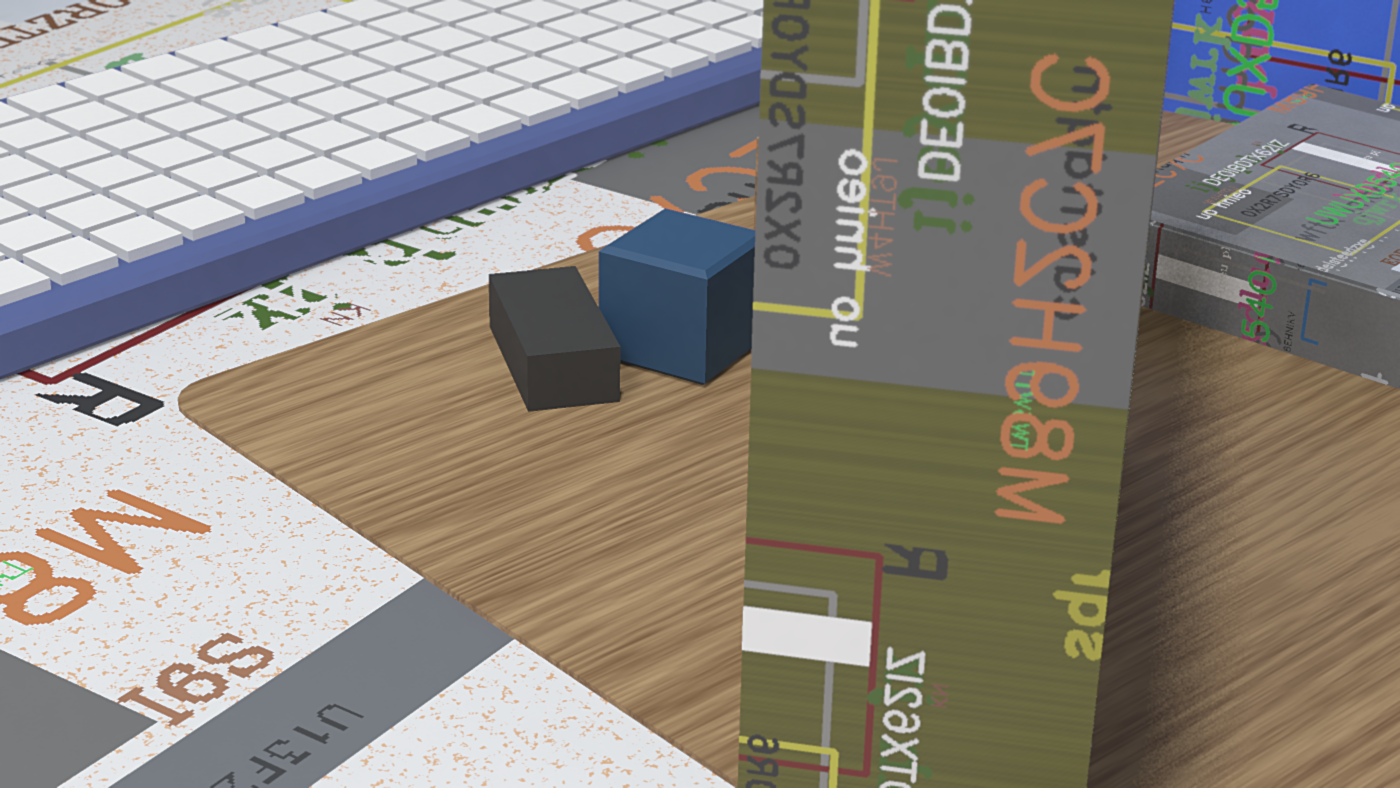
camera proximity the spot at 819,383 vs the block at 554,338 - The spot at 819,383
the spot at 842,243 distance to camera - 361 mm
the spot at 353,68 depth value - 717 mm
depth of the spot at 1151,27 - 338 mm
the spot at 149,254 ↔ the block at 554,338 distance - 111 mm
